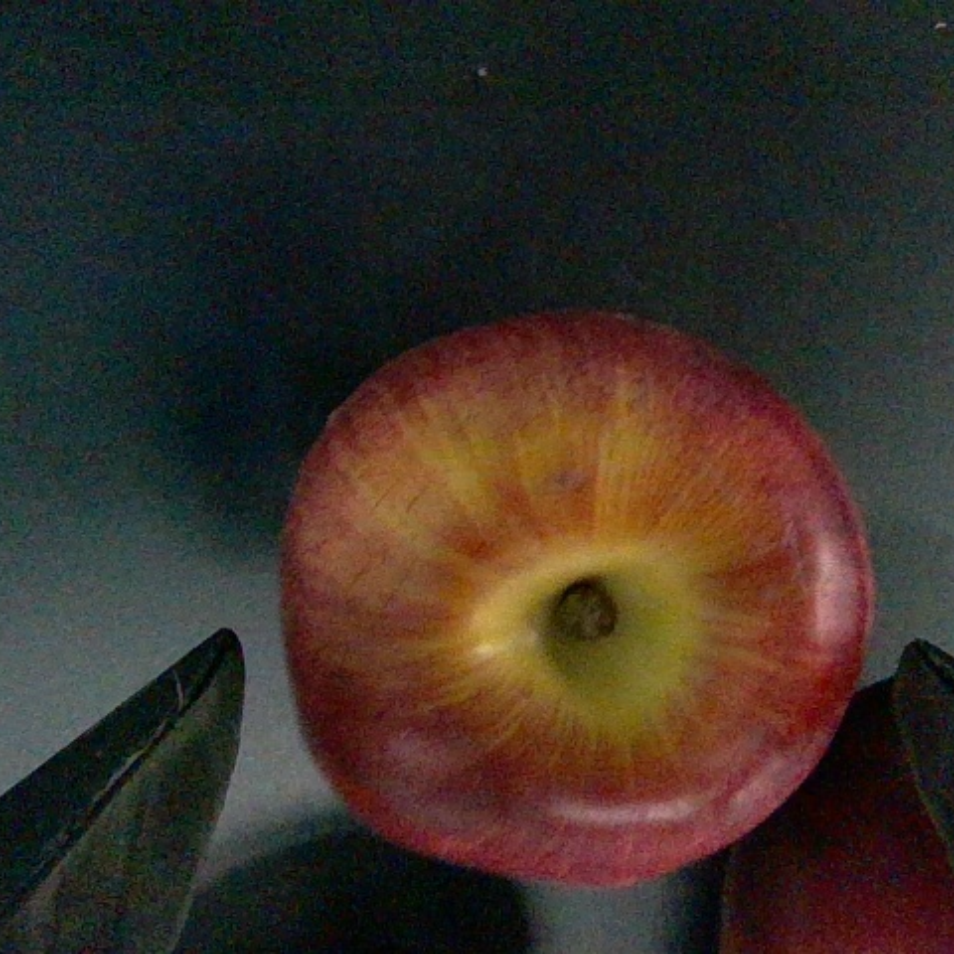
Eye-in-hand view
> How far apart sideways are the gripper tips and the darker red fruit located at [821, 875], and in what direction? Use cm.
Right 4.2cm.
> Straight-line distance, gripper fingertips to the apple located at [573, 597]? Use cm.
1.4cm.
